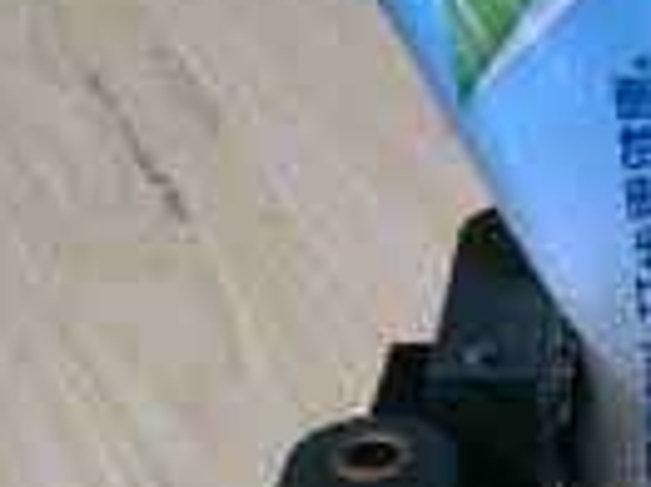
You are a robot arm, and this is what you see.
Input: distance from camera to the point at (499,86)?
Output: 7.7 centimeters
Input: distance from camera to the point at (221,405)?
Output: 29.2 centimeters
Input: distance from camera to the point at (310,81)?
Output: 36.2 centimeters
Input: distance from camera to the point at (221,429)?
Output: 28.7 centimeters
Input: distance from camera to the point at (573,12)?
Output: 7.3 centimeters
